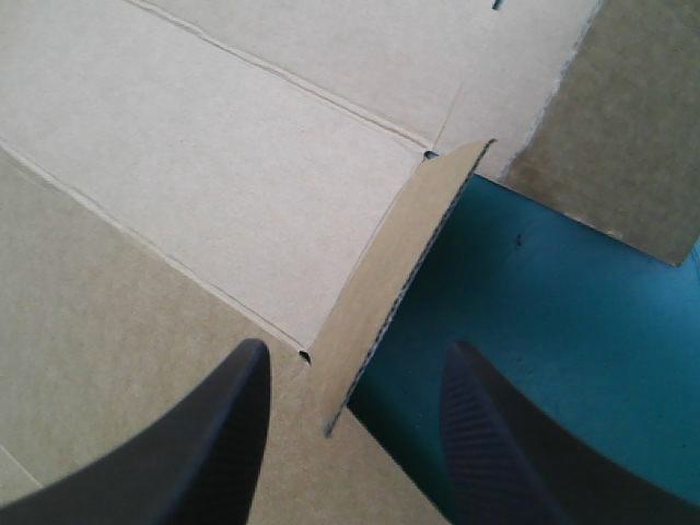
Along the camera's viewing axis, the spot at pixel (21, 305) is 0.335 metres out.
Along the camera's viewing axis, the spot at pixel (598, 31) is 0.131 metres out.
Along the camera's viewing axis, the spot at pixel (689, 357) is 0.193 metres out.
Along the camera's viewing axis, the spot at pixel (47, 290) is 0.325 metres out.
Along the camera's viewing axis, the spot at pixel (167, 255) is 0.288 metres out.
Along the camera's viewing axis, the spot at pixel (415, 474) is 0.235 metres out.
